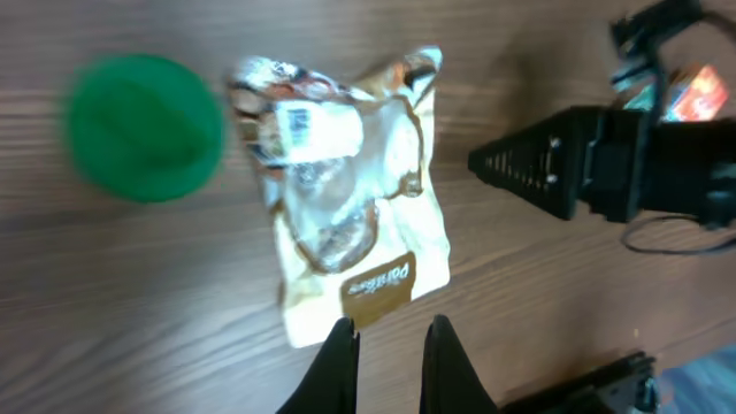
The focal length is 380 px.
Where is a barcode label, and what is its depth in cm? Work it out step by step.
Pixel: (297, 114)
Edges: (299, 108), (299, 145)
Apparent size = 145 - 108 = 37 px
Physical size ~ 2.2 cm
Depth = focal length * physical size / apparent size = 380 * 2.2 / 37 = 22.6 cm
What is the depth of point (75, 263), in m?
0.239
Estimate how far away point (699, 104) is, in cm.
39.2
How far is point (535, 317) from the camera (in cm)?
41.7
